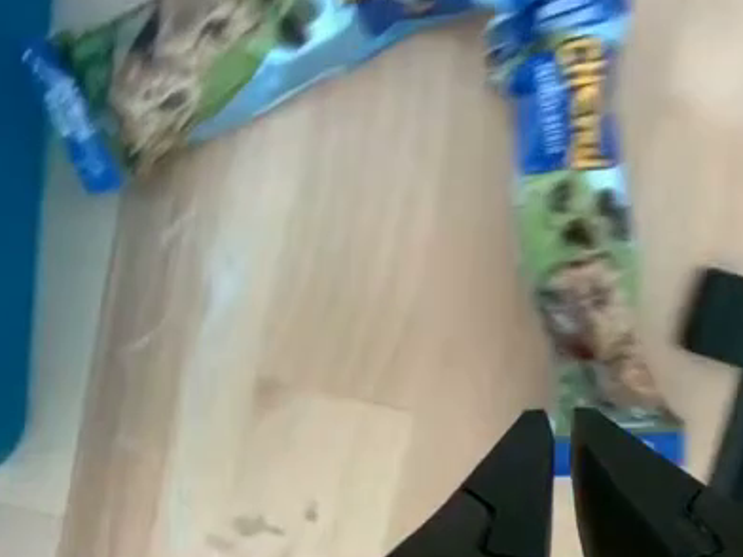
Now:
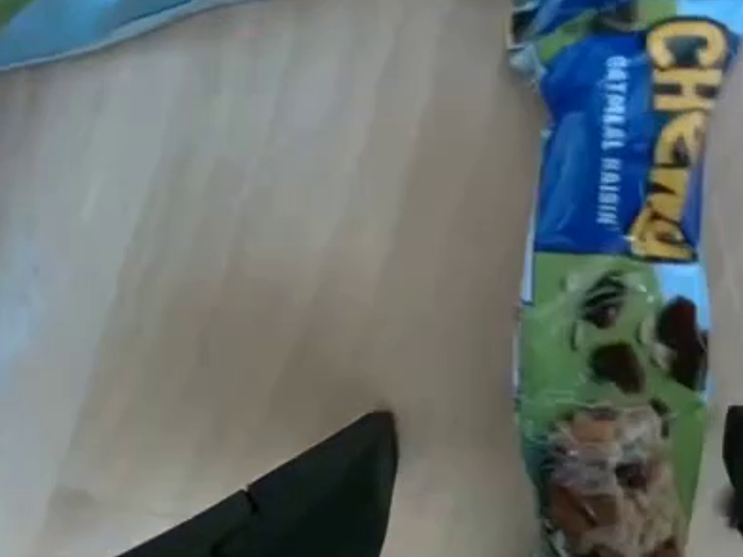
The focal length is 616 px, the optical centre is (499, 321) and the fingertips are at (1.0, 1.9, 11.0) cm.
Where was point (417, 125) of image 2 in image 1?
[441, 128]
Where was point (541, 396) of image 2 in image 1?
[536, 261]
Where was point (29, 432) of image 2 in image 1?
[239, 345]
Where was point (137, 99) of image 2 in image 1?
[285, 138]
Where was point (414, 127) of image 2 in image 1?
[439, 129]
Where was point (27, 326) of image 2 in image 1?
[233, 278]
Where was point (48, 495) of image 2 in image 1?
[252, 385]
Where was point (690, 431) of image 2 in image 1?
[627, 266]
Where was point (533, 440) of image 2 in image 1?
[534, 283]
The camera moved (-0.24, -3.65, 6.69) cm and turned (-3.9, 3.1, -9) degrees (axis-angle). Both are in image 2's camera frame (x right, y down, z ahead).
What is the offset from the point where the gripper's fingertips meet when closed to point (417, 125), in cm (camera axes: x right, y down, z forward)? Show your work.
In image 1: (441, 128)
Lens distortion: small
Without the rotation = (441, 128) rotated by (3.9, -3.1, 9) degrees = (441, 70)
Shift in y = 70 - 125 = -55 px
Pixels from centre = 70 - 321 = -251 px
Depth = (focal length * move down - pixels from centre * move ahead) / shift = (616 * (-3.65) - (-251) * 6.69) / (-55) = (-2248.4 - (-1679.19)) / (-55) = -569.21 / (-55) = 10.3 cm
Right of the camera = (x - centre x) * depth / focal length = (417 - 499) * 10.3 / 616 = -1.4 cm
Down from the camera = (y - centre y) * depth / focal length = (125 - 321) * 10.3 / 616 = -3.3 cm
Offset = (right, down, depth) - fingertips = (-1.4, -3.3, 10.3) - (1.0, 1.9, 11.0) = (-2.4, -5.2, -0.7) cm
Between the fingers? no
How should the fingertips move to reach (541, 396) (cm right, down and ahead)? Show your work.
In image 1: (536, 261)
Lens distortion: small
Without the rotation = (536, 261) rotated by (3.9, -3.1, 9) degrees = (515, 223)
Shift in y = 223 - 396 = -173 px
Pixels from centre = 223 - 321 = -98 px
Depth = (focal length * move down - pixels from centre * move ahead) / shift = (616 * (-3.65) - (-98) * 6.69) / (-173) = (-2248.4 - (-655.62)) / (-173) = -1592.78 / (-173) = 9.2 cm
Right of the camera = (x - centre x) * depth / focal length = (541 - 499) * 9.2 / 616 = 0.6 cm
Down from the camera = (y - centre y) * depth / focal length = (396 - 321) * 9.2 / 616 = 1.1 cm
Offset = (right, down, depth) - fingertips = (0.6, 1.1, 9.2) - (1.0, 1.9, 11.0) = (-0.4, -0.8, -1.8) cm
Between the fingers? maybe
